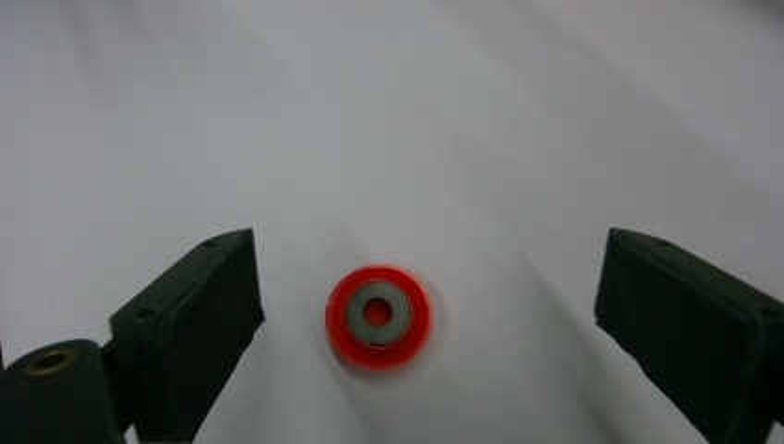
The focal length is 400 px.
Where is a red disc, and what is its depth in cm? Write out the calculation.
Location: (385, 356)
Endpoints: (378, 265), (378, 369)
Apparent size = 369 − 265 = 104 px
Actual size ≈ 2.8 cm
Distance from the camera = focal length × actual size ÷ apparent size = 400 × 2.8 ÷ 104 = 10.8 cm
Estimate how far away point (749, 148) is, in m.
0.136
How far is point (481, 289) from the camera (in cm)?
11.8
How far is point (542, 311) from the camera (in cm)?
11.4
